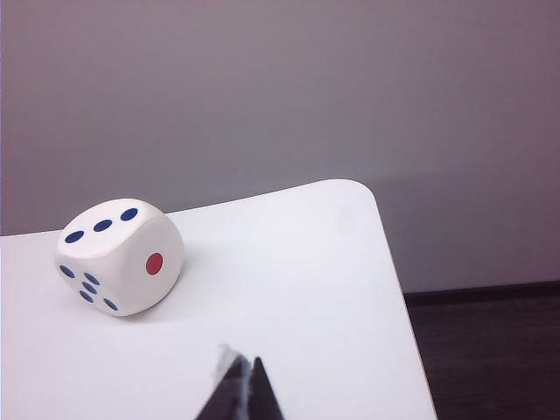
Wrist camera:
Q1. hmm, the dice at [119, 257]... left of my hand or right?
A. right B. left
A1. B.

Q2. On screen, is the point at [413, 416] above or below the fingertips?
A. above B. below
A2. B.

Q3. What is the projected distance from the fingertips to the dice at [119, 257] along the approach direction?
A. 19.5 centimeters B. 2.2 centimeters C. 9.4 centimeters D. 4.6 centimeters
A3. A.

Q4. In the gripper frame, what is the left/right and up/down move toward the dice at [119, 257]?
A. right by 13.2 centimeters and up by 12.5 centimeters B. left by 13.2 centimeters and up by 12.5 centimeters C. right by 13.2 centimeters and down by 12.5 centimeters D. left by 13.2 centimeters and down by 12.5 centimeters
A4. D.

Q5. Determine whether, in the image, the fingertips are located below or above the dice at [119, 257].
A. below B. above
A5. A.

